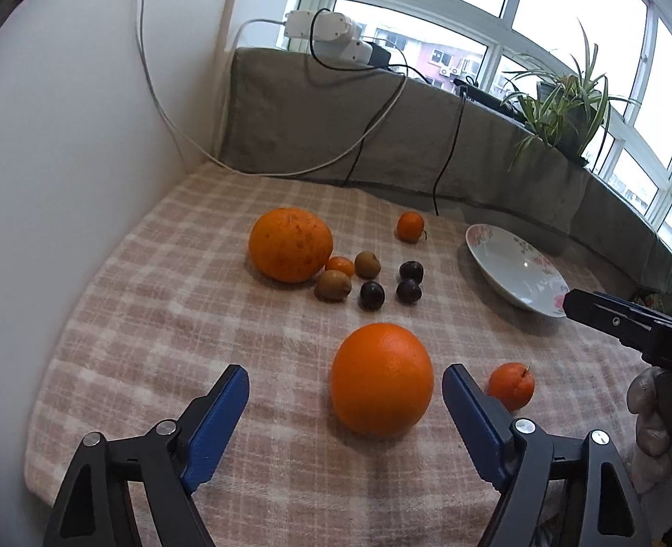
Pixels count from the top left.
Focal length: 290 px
the surface at <365, 318> depth - 24.7 cm
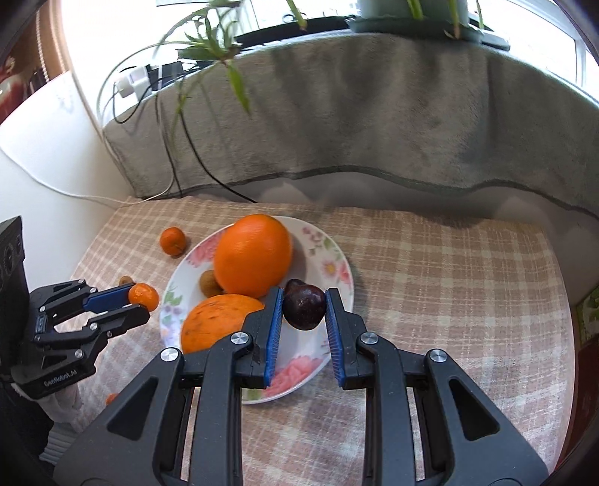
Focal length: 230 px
the surface at <130, 165> depth - 38.6 cm
